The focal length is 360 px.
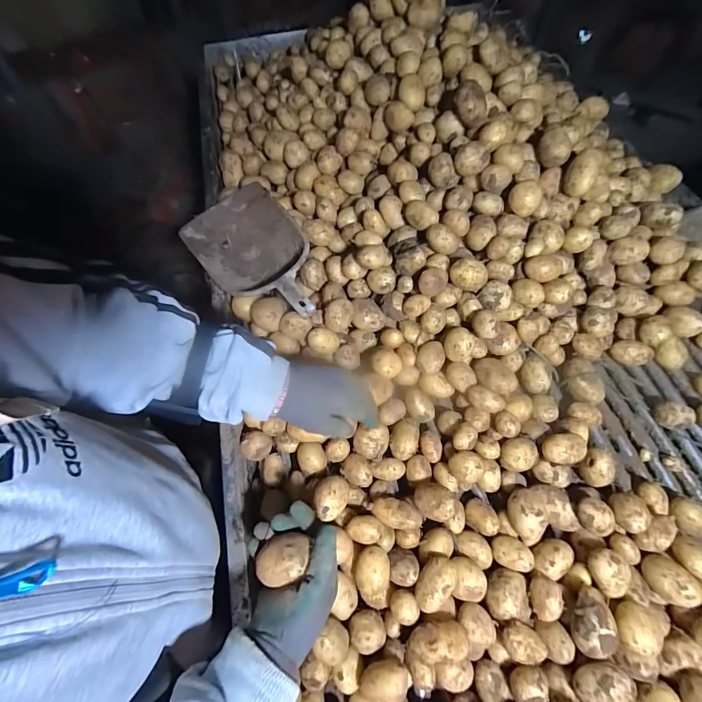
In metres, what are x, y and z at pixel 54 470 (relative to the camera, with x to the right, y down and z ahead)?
(-0.183, 0.074, 0.224)

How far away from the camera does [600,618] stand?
0.404m

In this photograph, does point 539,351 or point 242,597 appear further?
point 539,351

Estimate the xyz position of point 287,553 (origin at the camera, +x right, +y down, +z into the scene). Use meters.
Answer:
(-0.067, 0.213, 0.382)

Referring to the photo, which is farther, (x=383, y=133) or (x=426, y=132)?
(x=383, y=133)

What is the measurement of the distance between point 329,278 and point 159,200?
5.977ft

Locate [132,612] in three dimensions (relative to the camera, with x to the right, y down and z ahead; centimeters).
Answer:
(-15.6, 18.7, 26.0)

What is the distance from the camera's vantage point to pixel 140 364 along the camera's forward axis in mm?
365

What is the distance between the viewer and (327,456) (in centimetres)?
53.6

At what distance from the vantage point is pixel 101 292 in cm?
33.6

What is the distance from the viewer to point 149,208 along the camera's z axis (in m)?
1.996

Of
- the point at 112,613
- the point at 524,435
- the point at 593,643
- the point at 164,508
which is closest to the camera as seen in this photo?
the point at 112,613

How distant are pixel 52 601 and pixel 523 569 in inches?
19.21

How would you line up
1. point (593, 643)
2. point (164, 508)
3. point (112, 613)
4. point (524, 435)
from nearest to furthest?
point (112, 613), point (164, 508), point (593, 643), point (524, 435)

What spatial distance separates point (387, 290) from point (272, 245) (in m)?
0.257

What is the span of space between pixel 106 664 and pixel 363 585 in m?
0.282

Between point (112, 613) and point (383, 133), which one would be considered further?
point (383, 133)

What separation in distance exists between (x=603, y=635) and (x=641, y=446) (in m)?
0.294

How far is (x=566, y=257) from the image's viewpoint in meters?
0.597

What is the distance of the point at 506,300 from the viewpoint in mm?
565

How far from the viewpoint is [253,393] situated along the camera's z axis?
416mm

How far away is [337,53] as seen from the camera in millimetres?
747

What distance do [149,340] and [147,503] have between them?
0.154m
